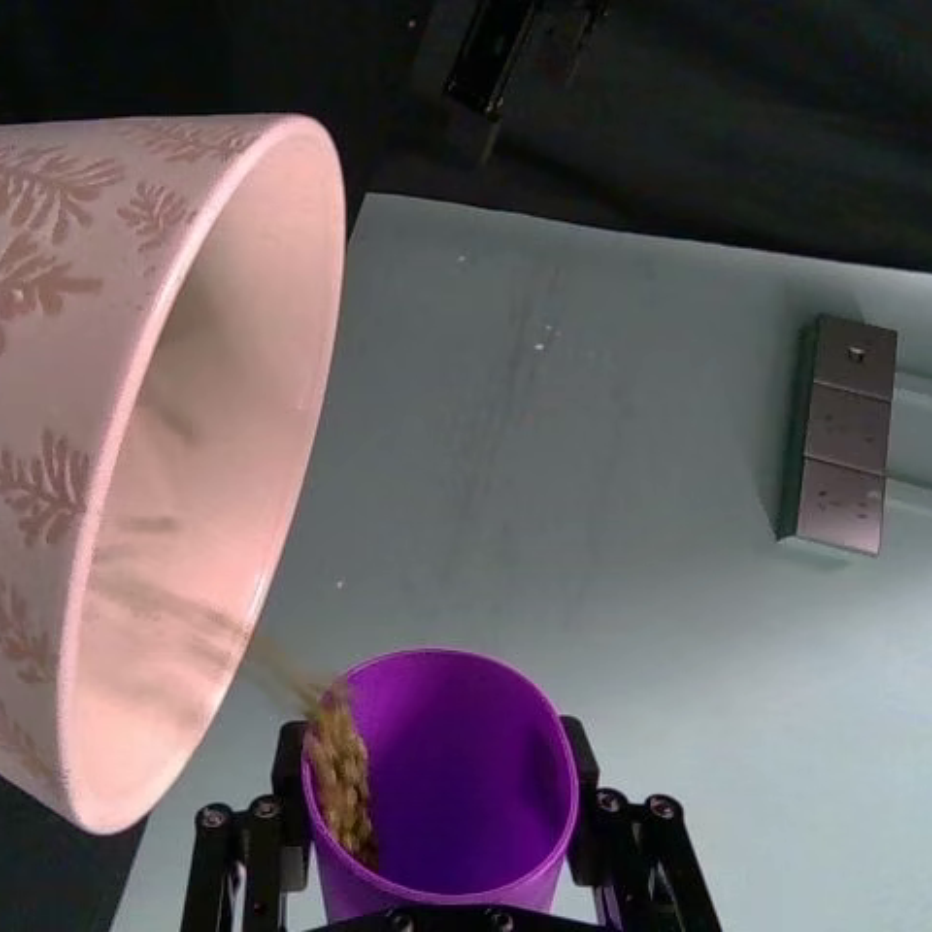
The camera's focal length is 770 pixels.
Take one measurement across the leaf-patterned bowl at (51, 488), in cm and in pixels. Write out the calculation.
True size: about 10.3 cm
Opposite edges: (51, 125), (51, 808)
Size in pixels = 808 - 125 = 683 px
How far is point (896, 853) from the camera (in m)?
0.71
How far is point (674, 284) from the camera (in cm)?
88.9
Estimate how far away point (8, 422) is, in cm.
9.1
